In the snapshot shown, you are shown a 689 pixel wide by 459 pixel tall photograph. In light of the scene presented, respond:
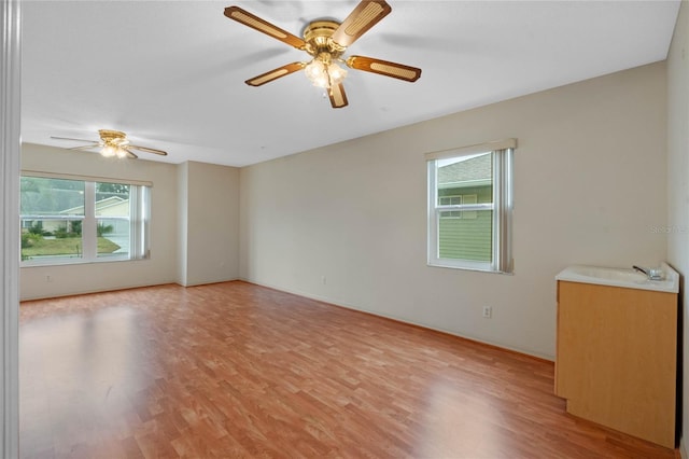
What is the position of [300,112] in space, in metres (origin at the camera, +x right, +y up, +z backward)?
(-0.50, 1.35, -3.54)

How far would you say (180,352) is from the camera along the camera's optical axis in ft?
10.2

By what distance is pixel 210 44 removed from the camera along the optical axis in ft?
7.22

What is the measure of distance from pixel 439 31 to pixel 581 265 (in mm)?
2322

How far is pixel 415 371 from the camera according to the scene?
274 centimetres

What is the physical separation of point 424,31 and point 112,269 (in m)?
6.65

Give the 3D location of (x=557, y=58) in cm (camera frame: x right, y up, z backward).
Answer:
(165, 133, -238)

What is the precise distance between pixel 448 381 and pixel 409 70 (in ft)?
7.93

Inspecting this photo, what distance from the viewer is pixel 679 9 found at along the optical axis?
1824mm

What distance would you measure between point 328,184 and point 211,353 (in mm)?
3005

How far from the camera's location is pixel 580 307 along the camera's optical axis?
2117 millimetres

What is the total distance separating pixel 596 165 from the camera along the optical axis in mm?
2686

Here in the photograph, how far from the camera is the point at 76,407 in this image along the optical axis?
2.18m

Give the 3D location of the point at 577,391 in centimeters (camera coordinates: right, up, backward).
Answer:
(160, -112, -211)

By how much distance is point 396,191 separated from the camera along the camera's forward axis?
413 centimetres

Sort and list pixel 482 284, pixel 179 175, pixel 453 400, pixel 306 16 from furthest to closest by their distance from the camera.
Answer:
pixel 179 175 > pixel 482 284 > pixel 453 400 > pixel 306 16

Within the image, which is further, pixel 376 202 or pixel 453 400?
pixel 376 202

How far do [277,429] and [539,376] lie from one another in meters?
2.20

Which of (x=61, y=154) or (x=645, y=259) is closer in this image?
(x=645, y=259)

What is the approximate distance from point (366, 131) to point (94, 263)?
5526 mm

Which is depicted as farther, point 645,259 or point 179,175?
point 179,175

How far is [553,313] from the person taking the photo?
2891 mm

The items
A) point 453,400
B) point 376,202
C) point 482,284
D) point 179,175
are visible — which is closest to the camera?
point 453,400
